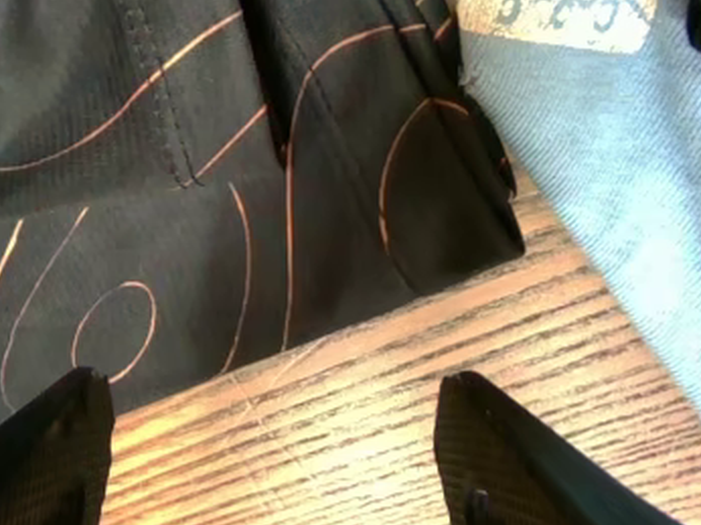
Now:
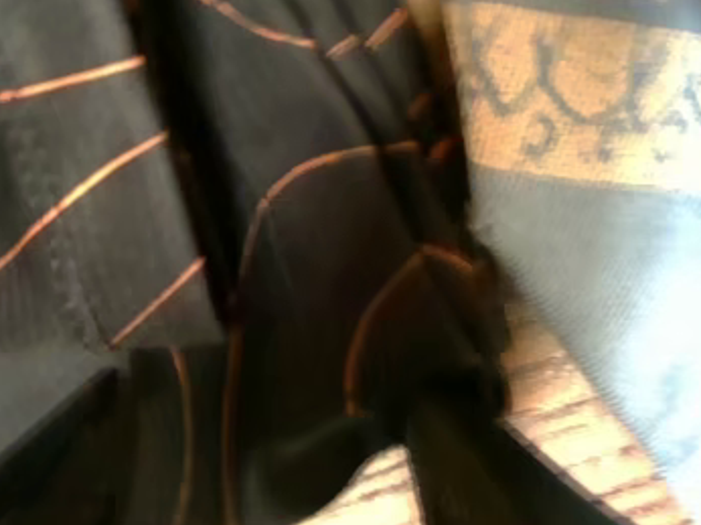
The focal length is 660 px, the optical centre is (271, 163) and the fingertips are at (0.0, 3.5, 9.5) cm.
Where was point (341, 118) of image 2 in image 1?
[368, 6]
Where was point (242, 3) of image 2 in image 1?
out of view
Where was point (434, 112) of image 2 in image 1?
[438, 1]
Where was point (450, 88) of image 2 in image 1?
out of view
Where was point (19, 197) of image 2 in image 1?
[131, 63]
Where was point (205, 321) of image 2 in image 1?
[268, 156]
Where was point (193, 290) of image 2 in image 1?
[258, 132]
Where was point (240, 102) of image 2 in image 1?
out of view
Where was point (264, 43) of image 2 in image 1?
out of view
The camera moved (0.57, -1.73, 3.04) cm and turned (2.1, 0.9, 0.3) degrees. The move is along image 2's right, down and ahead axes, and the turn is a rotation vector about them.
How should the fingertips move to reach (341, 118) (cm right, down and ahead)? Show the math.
In image 1: (368, 6)
Lens distortion: small
With the camera's turn undone = (368, 6) rotated by (-2.1, -0.9, -0.3) degrees = (356, 31)
Parallax in y = 31 - 118 = -87 px
Pixels from centre = 31 - 163 = -132 px
Depth = (focal length * move down - pixels from centre * move ahead) / parallax = (660 * (-1.73) - (-132) * 3.04) / (-87) = (-1141.8 - (-401.28)) / (-87) = -740.52 / (-87) = 8.5 cm
Right of the camera = (x - centre x) * depth / focal length = (341 - 271) * 8.5 / 660 = 0.9 cm
Down from the camera = (y - centre y) * depth / focal length = (118 - 163) * 8.5 / 660 = -0.6 cm
Offset = (right, down, depth) - fingertips = (0.9, -0.6, 8.5) - (0.0, 3.5, 9.5) = (0.9, -4.1, -1.0) cm
Is that point where the fingertips would close? no
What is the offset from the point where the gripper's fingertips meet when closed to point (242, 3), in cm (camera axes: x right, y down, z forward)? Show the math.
In image 1: out of view, so can't triangulate
Depth ~ 8.5 cm
Right of the camera = (x - centre x) * depth / focal length = (242 - 271) * 8.5 / 660 = -0.4 cm
Down from the camera = (y - centre y) * depth / focal length = (3 - 163) * 8.5 / 660 = -2.1 cm
Offset = (right, down, depth) - fingertips = (-0.4, -2.1, 8.5) - (0.0, 3.5, 9.5) = (-0.4, -5.6, -1.0) cm
Is that point where the fingertips would close? no
